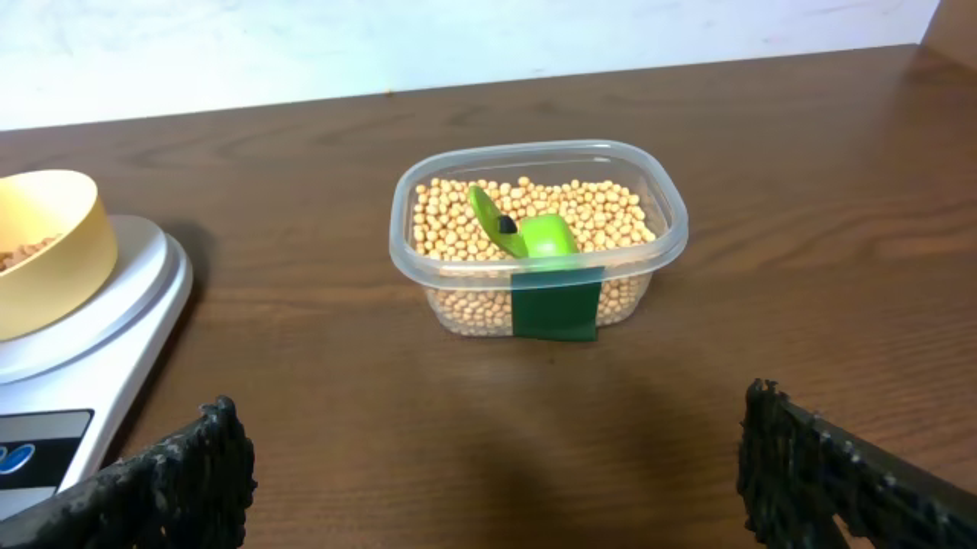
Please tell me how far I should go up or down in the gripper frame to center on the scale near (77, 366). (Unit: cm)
It's 9.2cm down.
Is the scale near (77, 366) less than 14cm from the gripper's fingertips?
no
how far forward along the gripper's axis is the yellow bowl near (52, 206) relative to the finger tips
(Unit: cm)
Approximately 23.4cm.
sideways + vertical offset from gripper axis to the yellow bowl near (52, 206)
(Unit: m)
You'd move 0.282m left and 0.023m down.
